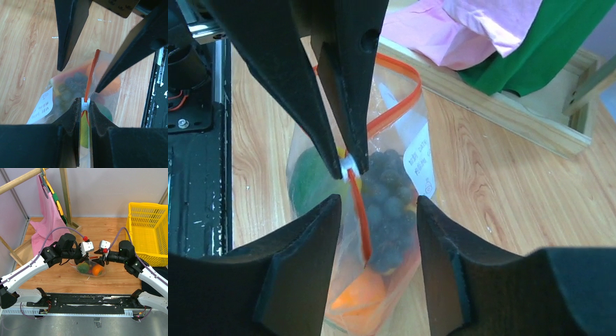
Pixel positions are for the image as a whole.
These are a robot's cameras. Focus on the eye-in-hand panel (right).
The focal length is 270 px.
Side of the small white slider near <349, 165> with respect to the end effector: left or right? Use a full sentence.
In the photo, the small white slider near <349, 165> is found to the left of the gripper.
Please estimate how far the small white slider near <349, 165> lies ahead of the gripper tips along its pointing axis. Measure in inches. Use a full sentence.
Moving straight along its axis, the tool tip reaches the level of the small white slider near <349, 165> after 0.6 in.
